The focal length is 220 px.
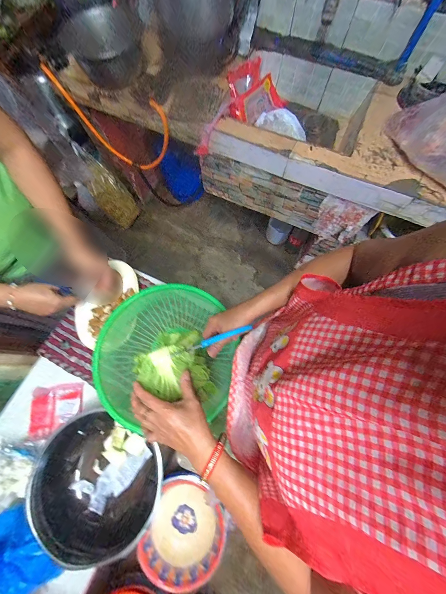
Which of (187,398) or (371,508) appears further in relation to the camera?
(187,398)

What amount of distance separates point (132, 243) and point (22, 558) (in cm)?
129.3

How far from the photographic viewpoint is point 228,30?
78.6 cm

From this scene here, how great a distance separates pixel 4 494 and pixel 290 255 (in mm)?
1493

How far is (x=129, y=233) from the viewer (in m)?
1.41

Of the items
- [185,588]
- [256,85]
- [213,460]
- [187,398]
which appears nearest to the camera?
[213,460]

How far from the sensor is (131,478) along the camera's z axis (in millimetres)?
564

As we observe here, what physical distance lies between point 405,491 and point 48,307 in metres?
0.69

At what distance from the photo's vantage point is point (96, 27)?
0.79m

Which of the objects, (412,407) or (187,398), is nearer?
(412,407)

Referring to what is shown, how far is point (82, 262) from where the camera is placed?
0.57 metres

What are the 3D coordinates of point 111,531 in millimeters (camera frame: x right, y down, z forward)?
(-257, 540, 516)

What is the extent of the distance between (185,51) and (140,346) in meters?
1.06

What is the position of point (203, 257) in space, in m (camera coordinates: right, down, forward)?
(-0.129, -0.259, 1.487)

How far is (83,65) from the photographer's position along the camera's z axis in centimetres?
77.7

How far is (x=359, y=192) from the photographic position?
2.466 ft

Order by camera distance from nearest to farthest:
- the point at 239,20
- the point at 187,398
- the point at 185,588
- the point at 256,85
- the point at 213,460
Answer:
the point at 213,460
the point at 187,398
the point at 185,588
the point at 239,20
the point at 256,85

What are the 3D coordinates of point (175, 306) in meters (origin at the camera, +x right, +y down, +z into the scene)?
(-0.139, 0.028, 0.659)

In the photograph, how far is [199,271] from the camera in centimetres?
146.9

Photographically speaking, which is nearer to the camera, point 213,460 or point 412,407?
point 412,407

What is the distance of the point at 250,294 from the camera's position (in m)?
1.48

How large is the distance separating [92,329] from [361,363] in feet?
2.20

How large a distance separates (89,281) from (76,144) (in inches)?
44.95
